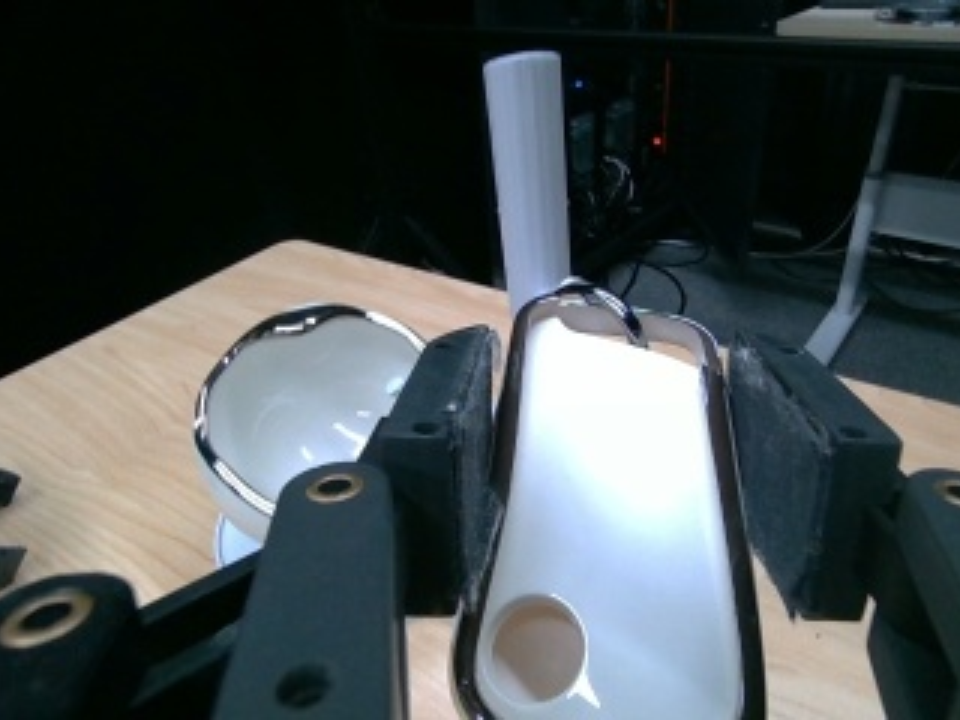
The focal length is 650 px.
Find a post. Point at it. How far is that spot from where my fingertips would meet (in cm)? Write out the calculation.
Where the fingertips would meet: at (608, 397), depth: about 11.2 cm
Post: at (529, 166), depth: about 17.9 cm
Ahead = object depth - fingertip depth = 17.9 - 11.2 = 6.7 cm
Right of the fingertips: about -1.6 cm
Down from the fingertips: about -5.9 cm
Total distance = sqrt(ahead^2 + right^2 + down^2) = sqrt(6.7^2 + (-1.6)^2 + (-5.9)^2) = 9.1 cm
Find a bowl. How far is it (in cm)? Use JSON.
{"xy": [289, 397], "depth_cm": 36.2}
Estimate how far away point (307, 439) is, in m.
0.374
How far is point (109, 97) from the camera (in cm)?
100.8
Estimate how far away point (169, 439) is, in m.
0.465
